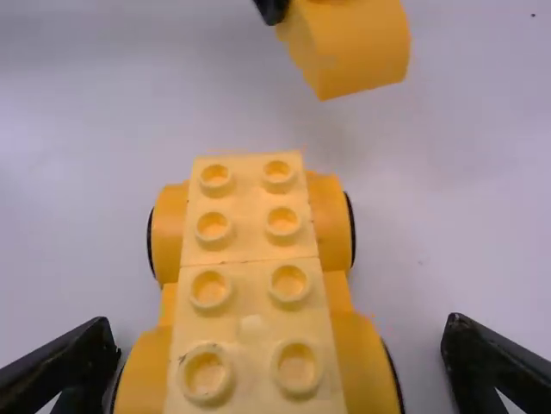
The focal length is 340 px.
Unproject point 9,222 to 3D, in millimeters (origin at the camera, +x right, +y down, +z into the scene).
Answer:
(-109, 5, 137)

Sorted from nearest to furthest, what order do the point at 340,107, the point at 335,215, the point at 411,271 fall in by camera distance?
the point at 335,215, the point at 411,271, the point at 340,107

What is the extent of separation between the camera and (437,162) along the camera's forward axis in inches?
6.05

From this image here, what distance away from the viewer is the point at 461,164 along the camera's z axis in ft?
0.502

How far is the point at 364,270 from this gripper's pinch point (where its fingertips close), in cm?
4.2

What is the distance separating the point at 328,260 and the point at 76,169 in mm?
127

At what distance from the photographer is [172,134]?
0.170 meters

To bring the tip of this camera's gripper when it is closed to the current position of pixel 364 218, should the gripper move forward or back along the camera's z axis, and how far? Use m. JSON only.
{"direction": "forward", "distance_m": 0.039}

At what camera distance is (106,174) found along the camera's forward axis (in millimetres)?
153

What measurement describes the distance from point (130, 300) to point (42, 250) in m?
0.045

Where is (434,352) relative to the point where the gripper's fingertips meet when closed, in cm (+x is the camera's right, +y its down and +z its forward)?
(4.7, 0.8, 0.6)

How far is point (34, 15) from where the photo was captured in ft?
0.886

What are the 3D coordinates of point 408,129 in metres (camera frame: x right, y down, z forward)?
(0.066, -0.041, 0.169)

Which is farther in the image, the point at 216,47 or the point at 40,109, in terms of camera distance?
the point at 216,47

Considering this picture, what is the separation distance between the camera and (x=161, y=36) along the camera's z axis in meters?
0.243

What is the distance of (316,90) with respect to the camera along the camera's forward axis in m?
0.109

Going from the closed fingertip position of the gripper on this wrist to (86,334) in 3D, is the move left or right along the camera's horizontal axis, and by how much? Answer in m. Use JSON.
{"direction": "left", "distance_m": 0.047}

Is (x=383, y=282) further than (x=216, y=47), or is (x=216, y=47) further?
(x=216, y=47)

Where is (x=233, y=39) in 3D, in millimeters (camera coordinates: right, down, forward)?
(-30, -122, 238)

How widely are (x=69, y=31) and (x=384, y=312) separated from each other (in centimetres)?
29.2

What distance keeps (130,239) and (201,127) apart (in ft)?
0.235

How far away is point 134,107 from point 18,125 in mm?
61

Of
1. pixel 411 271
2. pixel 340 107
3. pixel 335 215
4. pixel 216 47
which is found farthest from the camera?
pixel 216 47

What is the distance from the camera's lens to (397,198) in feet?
0.461

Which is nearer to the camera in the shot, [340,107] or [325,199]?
[325,199]

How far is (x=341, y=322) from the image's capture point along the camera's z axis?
0.077 meters
